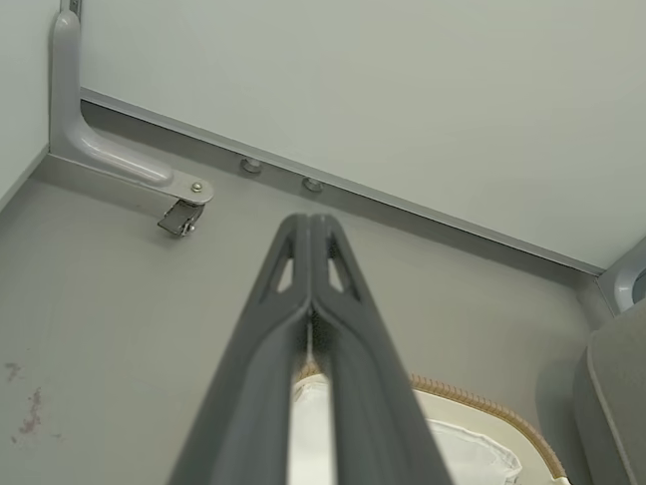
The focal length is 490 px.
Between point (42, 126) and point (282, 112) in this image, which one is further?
point (282, 112)

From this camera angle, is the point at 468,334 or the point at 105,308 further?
the point at 468,334

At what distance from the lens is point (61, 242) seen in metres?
0.59

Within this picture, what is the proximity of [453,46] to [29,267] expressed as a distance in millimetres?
589

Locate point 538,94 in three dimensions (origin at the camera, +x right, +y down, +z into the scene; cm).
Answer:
(29.4, -20.2, 65.7)

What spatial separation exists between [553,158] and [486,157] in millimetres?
99

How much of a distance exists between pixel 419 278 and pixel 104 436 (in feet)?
1.68

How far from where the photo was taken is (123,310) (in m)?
0.57

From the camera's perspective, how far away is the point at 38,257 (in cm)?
56.7

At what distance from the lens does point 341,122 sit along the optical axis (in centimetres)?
69.3

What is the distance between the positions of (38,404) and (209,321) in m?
0.20

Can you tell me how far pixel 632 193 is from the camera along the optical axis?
30.47 inches

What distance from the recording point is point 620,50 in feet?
2.00

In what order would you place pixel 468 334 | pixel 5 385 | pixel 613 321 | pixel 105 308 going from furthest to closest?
pixel 468 334 > pixel 613 321 > pixel 105 308 > pixel 5 385

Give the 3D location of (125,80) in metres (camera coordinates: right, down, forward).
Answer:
(-0.277, -0.228, 0.651)

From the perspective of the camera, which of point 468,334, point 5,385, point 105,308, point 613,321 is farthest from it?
point 468,334

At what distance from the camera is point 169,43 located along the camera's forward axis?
61.2 centimetres

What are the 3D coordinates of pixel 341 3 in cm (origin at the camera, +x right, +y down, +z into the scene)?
(2.4, -29.4, 57.4)

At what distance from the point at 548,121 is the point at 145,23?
1.861 feet

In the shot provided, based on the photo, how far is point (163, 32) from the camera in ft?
1.97

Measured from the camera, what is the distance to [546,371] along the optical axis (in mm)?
778

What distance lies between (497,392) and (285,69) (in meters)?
0.54
